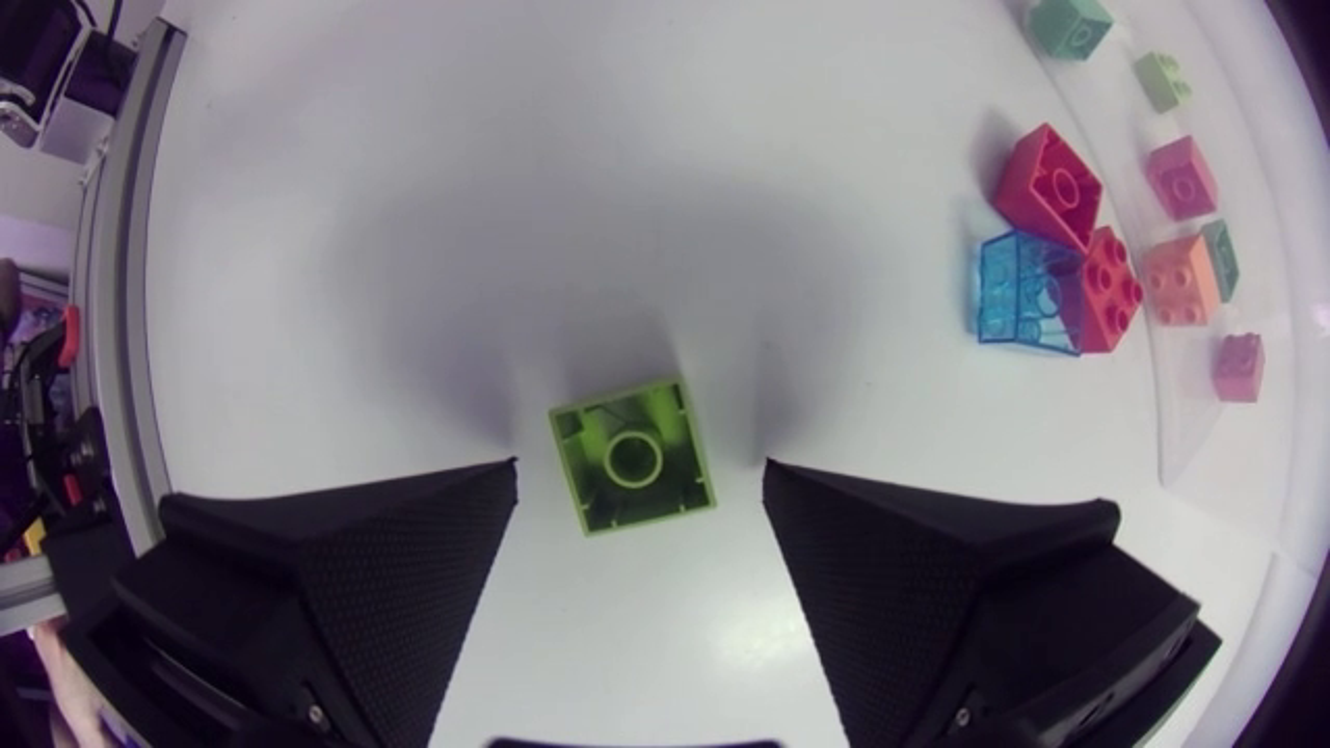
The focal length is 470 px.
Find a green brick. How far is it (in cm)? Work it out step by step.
Location: (620, 470)
Edge pixels: (566, 474), (699, 441)
Size in pixels = √((699 − 566)² + (474 − 441)²) = 137 px
Physical size ≈ 3.2 cm
Distance from the camera = focal length × physical size ÷ size in pixels = 470 × 3.2 ÷ 137 = 11.0 cm
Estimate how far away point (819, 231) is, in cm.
12.3
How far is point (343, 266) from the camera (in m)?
0.134
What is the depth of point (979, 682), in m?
0.034
